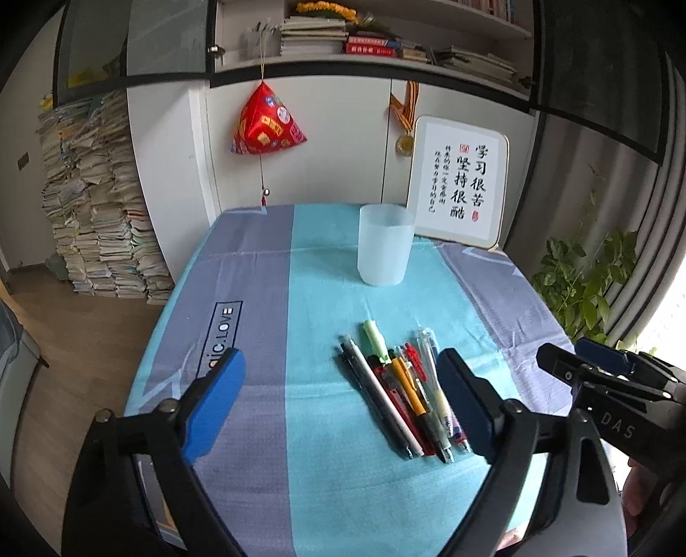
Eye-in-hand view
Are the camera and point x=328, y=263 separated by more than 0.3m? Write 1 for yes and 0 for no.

1

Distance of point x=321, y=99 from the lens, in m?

0.575m

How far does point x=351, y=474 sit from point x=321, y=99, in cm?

75.6cm

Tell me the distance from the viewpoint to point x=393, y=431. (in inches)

8.0in

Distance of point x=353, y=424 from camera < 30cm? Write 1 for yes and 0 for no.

1

